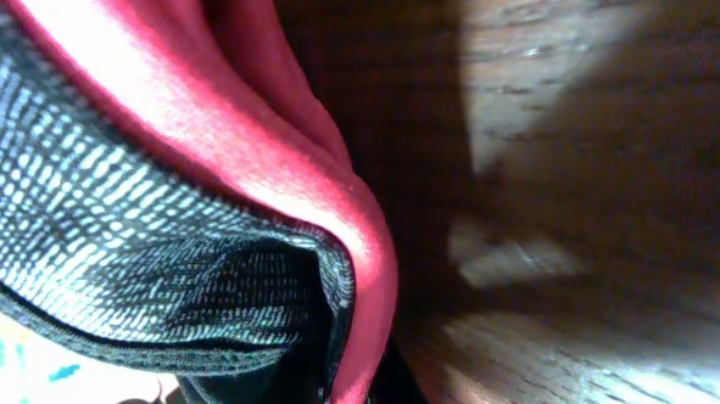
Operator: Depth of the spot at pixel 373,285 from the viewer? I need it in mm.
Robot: 71 mm
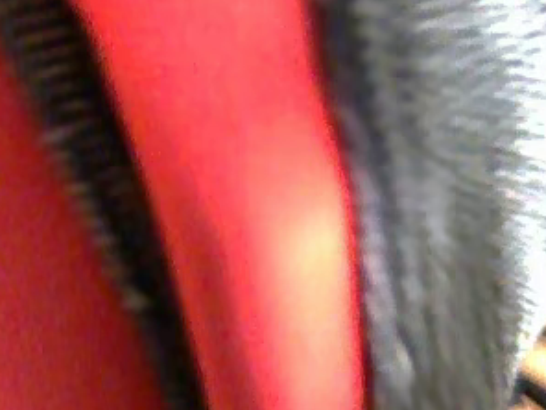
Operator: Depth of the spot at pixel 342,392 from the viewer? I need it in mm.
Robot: 61 mm
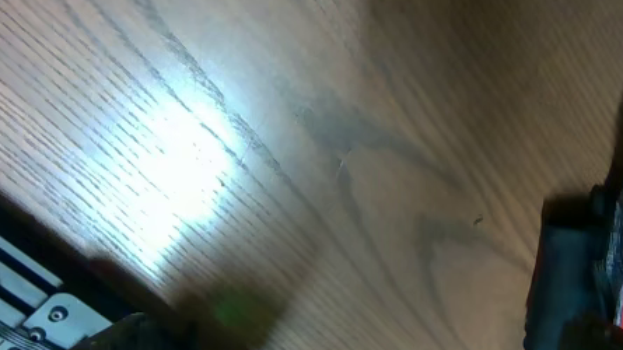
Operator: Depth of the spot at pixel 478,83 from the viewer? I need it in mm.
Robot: 256 mm
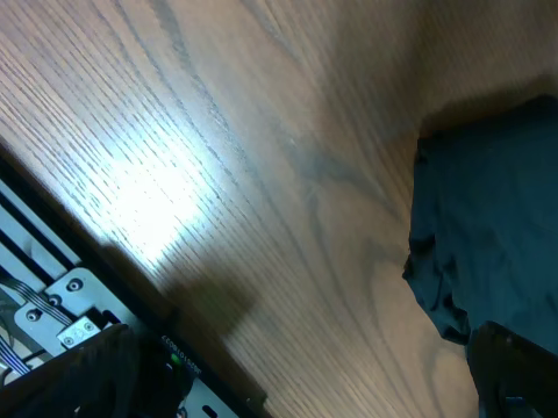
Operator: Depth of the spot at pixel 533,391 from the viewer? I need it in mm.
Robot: 69 mm
